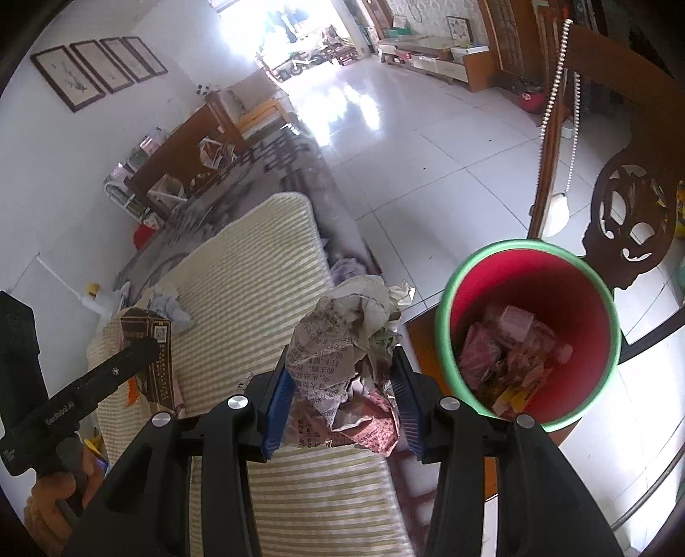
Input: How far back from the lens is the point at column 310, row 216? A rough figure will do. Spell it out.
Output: fourteen inches
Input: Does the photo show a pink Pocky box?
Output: no
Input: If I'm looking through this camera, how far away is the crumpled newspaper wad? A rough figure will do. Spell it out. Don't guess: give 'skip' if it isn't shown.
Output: four inches
